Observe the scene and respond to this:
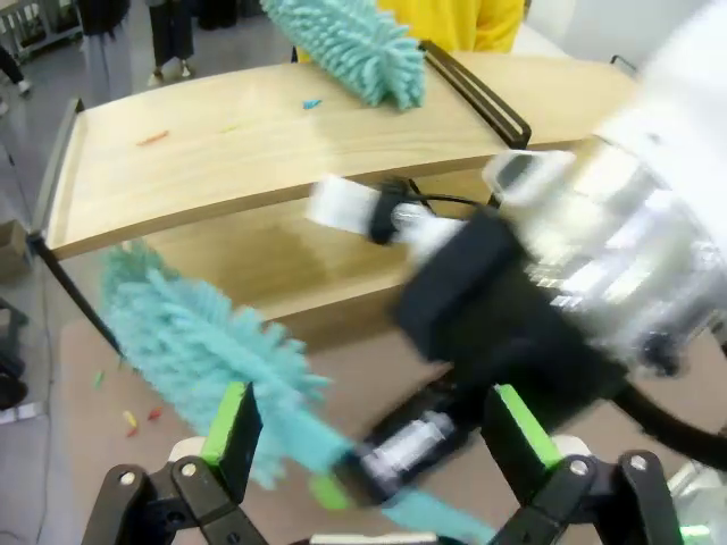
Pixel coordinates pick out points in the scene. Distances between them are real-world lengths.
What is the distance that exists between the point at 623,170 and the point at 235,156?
0.28 meters

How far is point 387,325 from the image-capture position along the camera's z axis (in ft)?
1.99

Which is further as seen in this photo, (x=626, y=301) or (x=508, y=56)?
(x=508, y=56)

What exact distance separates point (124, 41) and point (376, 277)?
7.151 feet

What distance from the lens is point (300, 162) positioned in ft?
1.04

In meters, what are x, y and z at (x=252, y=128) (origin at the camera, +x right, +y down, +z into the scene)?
(-0.090, -0.135, 0.340)

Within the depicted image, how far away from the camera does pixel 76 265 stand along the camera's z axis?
4.485 feet

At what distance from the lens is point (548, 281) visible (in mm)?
148

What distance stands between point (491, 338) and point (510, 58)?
1.611ft

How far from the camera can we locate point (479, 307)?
0.555 feet

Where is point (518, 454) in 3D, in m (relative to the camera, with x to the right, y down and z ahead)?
(0.047, 0.050, 0.105)

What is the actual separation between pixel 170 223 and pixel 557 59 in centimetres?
59.2

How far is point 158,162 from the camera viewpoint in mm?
301

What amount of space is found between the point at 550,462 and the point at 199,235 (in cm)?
45.6

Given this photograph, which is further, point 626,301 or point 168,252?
point 168,252

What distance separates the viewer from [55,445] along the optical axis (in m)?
1.06

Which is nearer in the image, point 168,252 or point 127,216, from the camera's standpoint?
point 127,216

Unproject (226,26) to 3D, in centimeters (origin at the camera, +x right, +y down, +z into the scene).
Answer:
(-99.4, -198.3, 268.0)

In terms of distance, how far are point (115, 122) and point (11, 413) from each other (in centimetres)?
140.3

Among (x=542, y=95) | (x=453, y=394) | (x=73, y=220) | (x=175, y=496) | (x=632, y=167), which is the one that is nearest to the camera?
(x=175, y=496)

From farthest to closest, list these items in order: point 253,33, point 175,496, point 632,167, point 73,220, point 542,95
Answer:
point 253,33
point 542,95
point 73,220
point 632,167
point 175,496

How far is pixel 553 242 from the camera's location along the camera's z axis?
5.80 inches

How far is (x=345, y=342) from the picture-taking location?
1.916 feet
